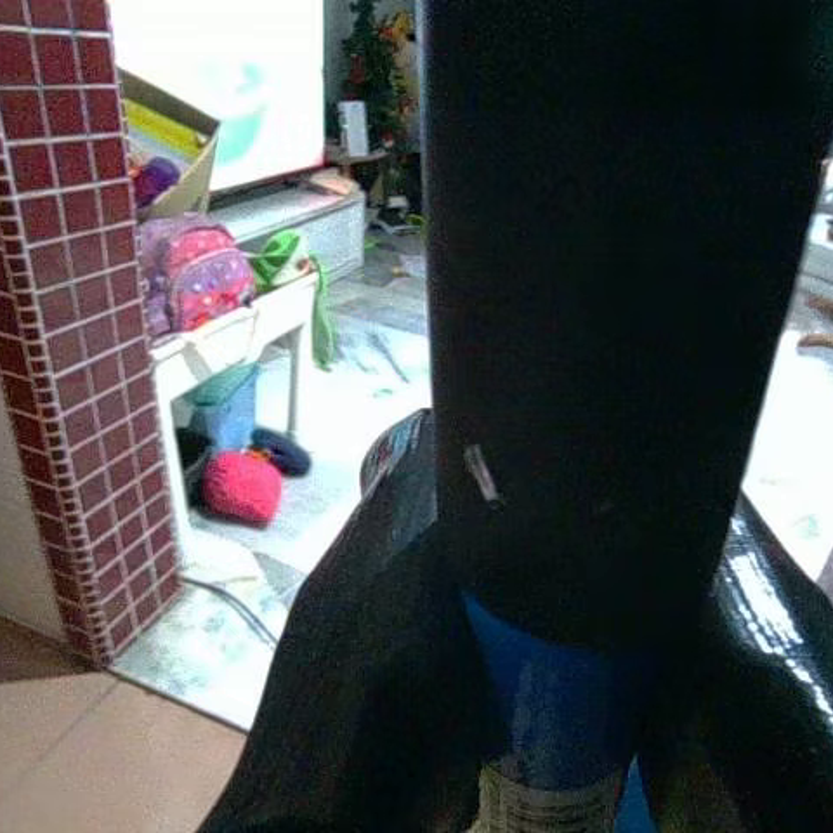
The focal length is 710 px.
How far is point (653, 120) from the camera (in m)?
0.05
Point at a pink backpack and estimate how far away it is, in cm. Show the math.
Position in the image: (200, 276)
Edges: (187, 214), (205, 322)
Size in the image = sqrt((205 - 187)^2 + (322 - 214)^2) = 109 px
True size: about 17.7 cm
Depth = focal length * true size / size in the image = 710 * 17.7 / 109 = 115.3 cm
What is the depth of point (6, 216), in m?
0.71
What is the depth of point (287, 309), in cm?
130.2
